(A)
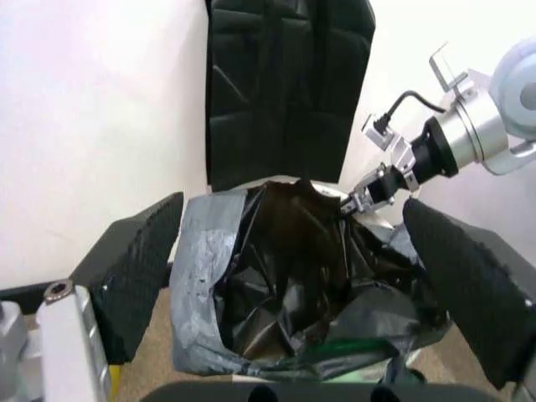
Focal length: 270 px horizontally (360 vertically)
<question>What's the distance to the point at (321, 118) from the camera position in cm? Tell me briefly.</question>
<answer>About 53.9 centimetres.</answer>
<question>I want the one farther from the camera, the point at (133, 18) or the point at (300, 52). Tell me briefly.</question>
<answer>Farther: the point at (300, 52)</answer>
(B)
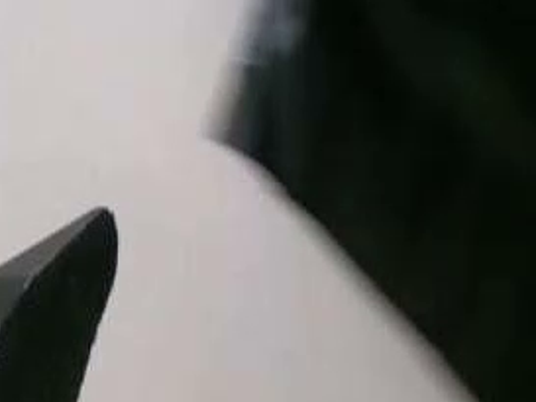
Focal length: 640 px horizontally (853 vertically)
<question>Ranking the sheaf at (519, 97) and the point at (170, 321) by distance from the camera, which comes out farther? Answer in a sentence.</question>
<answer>The point at (170, 321) is more distant.</answer>
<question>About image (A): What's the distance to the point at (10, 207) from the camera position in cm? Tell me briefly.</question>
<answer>Estimated at 43.7 centimetres.</answer>
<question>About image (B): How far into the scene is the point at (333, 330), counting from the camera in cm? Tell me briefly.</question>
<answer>56.6 centimetres.</answer>
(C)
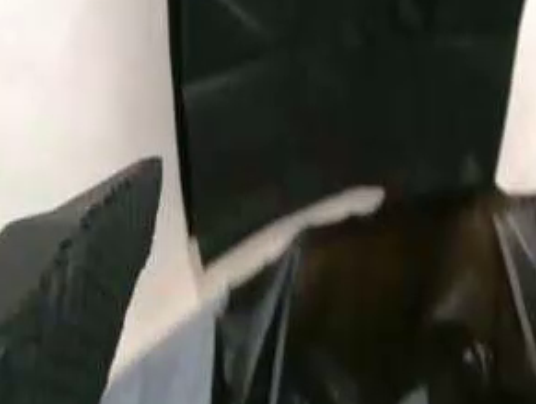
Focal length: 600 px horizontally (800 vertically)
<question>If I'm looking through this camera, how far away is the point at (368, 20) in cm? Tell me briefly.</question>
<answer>Maybe 47.0 centimetres.</answer>
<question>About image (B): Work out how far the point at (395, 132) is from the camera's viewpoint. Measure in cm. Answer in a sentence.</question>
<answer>I'd say 40.6 centimetres.</answer>
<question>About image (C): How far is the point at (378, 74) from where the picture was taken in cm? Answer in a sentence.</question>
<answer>It's about 49.3 centimetres away.</answer>
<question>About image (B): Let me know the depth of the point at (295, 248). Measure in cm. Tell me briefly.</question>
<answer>About 53.7 centimetres from the camera.</answer>
